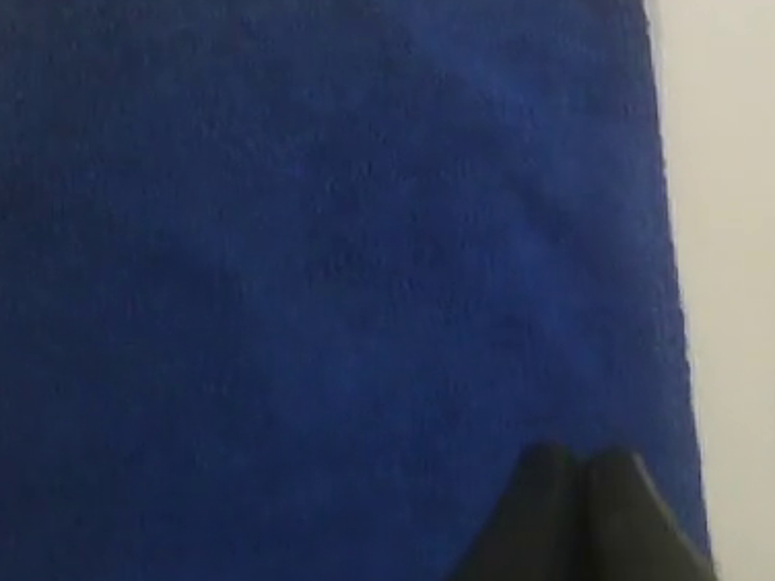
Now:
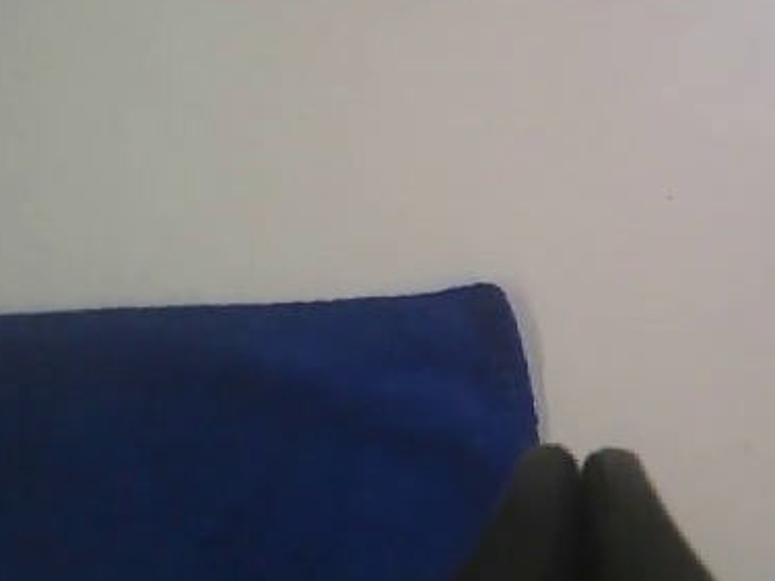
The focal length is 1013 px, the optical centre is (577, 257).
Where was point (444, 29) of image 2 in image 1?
out of view
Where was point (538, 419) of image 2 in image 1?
out of view
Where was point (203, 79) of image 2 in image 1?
out of view
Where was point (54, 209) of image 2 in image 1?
out of view
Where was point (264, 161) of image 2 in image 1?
out of view
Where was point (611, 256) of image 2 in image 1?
out of view
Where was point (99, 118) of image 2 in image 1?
out of view
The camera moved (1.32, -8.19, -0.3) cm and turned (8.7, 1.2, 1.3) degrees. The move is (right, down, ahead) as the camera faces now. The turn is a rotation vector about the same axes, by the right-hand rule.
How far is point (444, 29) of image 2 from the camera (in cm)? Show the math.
Match in image 1: out of view, so can't triangulate
Depth by eye ≈ 29.1 cm
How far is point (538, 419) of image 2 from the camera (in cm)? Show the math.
Match in image 1: out of view, so can't triangulate
Depth by eye ≈ 25.3 cm
